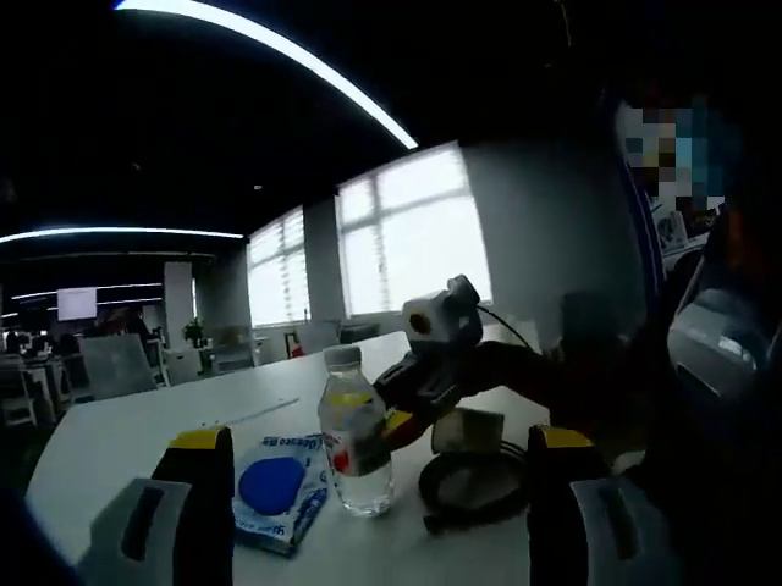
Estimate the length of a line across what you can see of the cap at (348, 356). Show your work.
Physical size ≈ 3.1 cm
Opposite edges: (324, 356), (361, 356)
Size in pixels = 361 - 324 = 37 px
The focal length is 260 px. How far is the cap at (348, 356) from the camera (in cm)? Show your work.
Depth = focal length × physical size / size in pixels = 260 × 3.1 / 37 = 21.8 cm
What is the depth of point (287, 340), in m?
3.190
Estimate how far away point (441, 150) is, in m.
2.446
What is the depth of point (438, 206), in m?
2.538
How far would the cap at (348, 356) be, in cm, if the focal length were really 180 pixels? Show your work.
Depth = focal length × physical size / size in pixels = 180 × 3.1 / 37 = 15.1 cm
